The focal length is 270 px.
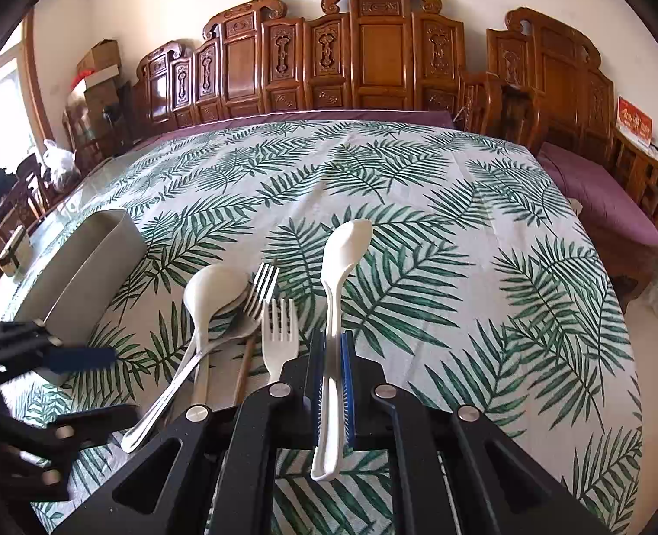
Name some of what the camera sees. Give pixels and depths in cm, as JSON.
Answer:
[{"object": "white spoon", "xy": [341, 279], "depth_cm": 14.0}, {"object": "ladle", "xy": [208, 293], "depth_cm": 17.5}, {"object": "white fork", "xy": [279, 340], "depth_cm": 16.3}, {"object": "metal spoon", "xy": [182, 365], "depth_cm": 15.8}, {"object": "cloth", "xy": [442, 223], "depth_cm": 23.9}]

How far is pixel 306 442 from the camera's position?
0.217 feet

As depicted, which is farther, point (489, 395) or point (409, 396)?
point (489, 395)

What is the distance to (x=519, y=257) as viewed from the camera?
20.1 centimetres

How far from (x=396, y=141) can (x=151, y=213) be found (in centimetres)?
40.2

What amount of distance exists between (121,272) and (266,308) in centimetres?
18.6

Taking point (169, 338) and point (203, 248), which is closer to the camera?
point (169, 338)

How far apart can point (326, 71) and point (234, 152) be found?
852 millimetres

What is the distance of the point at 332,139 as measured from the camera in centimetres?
41.9

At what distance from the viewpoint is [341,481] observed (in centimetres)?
10.6

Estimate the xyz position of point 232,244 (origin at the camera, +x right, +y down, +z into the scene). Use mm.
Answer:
(-93, -23, 246)

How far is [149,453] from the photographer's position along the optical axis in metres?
0.045

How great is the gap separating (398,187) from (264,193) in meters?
0.160

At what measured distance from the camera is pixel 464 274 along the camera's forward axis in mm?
194

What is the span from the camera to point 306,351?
165mm

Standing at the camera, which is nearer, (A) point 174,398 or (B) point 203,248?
(A) point 174,398

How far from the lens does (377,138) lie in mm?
414

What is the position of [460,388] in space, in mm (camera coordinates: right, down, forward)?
(79, 73, 134)
